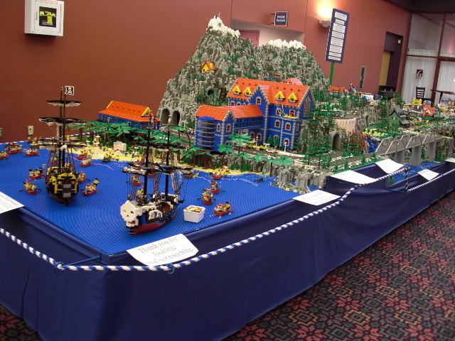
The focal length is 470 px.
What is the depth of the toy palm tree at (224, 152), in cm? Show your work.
Endpoints: (222, 144), (222, 165)
Physical size ≈ 14.2 cm
Size in pixels = 165 - 144 = 21 px
Distance from the camera = focal length × physical size / size in pixels = 470 × 14.2 / 21 = 317.8 cm
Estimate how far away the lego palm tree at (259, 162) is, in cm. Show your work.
Endpoints: (259, 153), (259, 172)
Physical size ≈ 12.1 cm
Size in pixels = 172 - 153 = 19 px
Distance from the camera = focal length × physical size / size in pixels = 470 × 12.1 / 19 = 299.3 cm
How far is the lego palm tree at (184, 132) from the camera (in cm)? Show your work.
Endpoints: (172, 128), (191, 144)
Physical size ≈ 17.4 cm
Size in pixels = √((191 - 172)² + (144 - 128)²) = 25 px
Distance from the camera = focal length × physical size / size in pixels = 470 × 17.4 / 25 = 327.1 cm
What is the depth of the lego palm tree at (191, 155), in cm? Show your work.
Endpoints: (184, 162), (200, 148)
Physical size ≈ 13.7 cm
Size in pixels = √((200 - 184)² + (162 - 148)²) = 21 px
Distance from the camera = focal length × physical size / size in pixels = 470 × 13.7 / 21 = 306.6 cm
